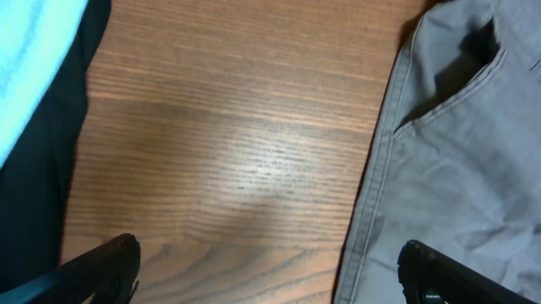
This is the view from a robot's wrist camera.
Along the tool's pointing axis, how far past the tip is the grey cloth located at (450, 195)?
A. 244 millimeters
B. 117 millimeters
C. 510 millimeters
B. 117 millimeters

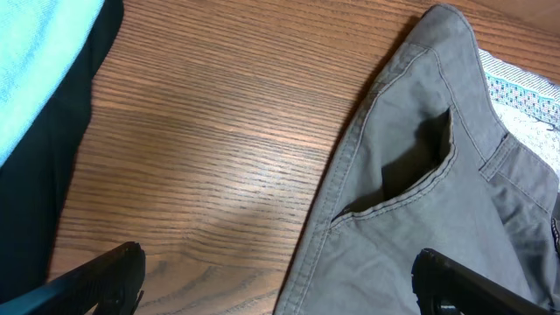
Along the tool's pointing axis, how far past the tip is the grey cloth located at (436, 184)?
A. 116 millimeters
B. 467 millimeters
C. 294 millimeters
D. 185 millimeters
A. 116 millimeters

